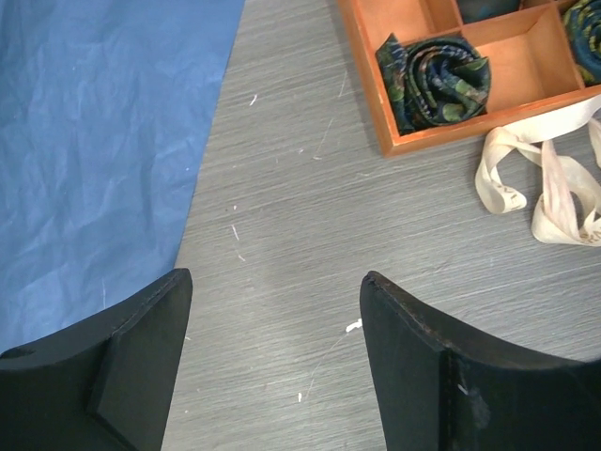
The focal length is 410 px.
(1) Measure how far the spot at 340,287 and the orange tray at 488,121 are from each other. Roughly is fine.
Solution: 20 cm
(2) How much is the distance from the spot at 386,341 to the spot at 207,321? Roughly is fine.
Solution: 31 cm
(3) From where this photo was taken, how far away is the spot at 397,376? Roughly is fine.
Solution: 11 cm
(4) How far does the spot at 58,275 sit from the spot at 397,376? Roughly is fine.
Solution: 39 cm
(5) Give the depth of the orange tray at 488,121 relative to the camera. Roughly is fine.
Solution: 37 cm
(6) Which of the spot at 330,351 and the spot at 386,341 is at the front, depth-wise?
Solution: the spot at 386,341
